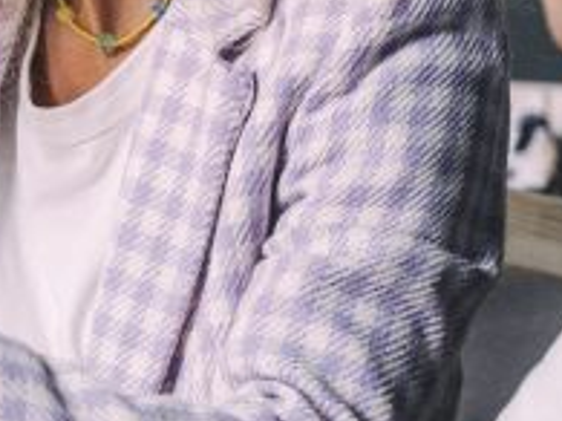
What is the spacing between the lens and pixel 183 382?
1.51m

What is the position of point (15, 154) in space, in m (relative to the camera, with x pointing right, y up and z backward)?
(-0.19, 0.04, -1.66)

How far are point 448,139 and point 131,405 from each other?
0.29 meters

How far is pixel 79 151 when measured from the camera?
64.1 inches

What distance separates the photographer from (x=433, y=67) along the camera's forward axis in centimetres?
144

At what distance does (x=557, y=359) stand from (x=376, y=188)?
0.87 ft

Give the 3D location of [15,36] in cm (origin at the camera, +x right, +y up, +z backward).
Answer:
(-19, 13, -168)

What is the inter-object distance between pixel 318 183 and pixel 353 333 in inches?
4.9

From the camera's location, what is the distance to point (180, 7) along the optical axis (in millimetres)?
1551

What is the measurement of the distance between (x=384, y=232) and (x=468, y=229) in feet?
0.23

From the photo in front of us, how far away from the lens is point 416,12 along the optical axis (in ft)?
4.75

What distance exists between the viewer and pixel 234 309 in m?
1.48

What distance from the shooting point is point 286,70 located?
4.83 ft

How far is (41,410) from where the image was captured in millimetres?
1236

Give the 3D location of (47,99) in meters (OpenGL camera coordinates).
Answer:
(-0.17, 0.08, -1.68)

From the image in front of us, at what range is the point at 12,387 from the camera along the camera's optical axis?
1.24 meters
